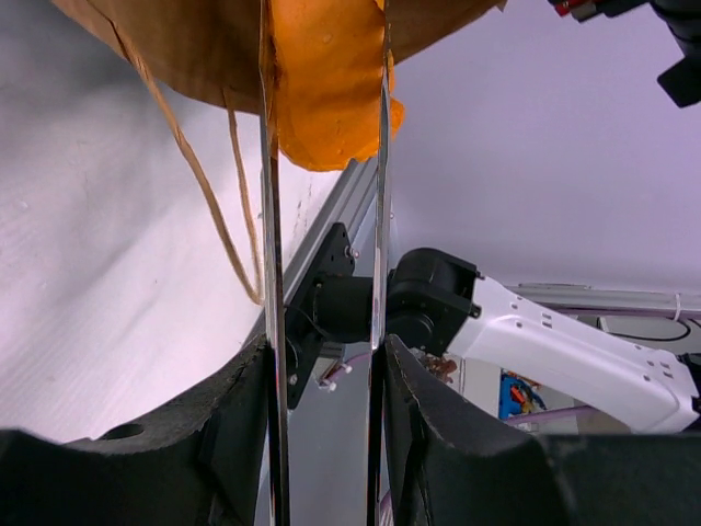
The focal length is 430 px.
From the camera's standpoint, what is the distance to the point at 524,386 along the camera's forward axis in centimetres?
278.4

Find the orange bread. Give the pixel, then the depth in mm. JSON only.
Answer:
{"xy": [329, 88], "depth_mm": 188}

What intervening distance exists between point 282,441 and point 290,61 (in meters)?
0.15

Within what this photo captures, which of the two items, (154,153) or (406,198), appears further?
(406,198)

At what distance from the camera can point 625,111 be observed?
0.51m

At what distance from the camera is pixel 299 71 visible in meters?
0.18

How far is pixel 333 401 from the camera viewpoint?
1.649ft

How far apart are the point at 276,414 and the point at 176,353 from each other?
6.38 inches

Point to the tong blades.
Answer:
(268, 219)

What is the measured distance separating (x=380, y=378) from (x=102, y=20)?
0.17m

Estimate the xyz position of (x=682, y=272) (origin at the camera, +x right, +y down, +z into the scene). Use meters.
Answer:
(0.481, 0.008, 0.624)

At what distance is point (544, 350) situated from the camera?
13.56 inches

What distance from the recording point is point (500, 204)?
2.101ft

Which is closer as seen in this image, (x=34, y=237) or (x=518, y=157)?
(x=34, y=237)

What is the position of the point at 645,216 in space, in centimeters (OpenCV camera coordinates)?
(39.9, -6.9, 58.5)

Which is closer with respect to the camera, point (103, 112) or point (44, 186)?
point (44, 186)

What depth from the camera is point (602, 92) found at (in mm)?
501

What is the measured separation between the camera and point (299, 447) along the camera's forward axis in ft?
1.38

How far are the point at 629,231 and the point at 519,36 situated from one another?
0.32m
